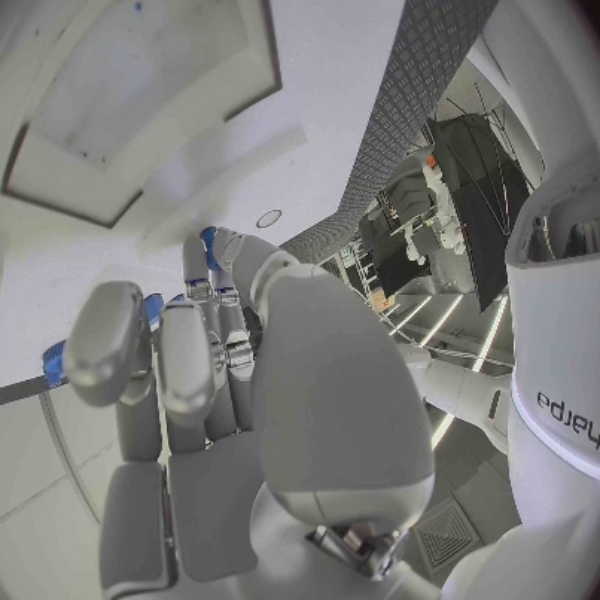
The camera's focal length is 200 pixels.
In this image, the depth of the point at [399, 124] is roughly 5.1 inches.
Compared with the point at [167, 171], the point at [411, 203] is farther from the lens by 51.4 inches.
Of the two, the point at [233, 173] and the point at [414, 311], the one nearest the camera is the point at [233, 173].
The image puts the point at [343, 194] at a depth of 8.7 inches.
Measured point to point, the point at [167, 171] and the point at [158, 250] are 2.3 inches apart.
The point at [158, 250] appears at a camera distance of 4.1 inches.
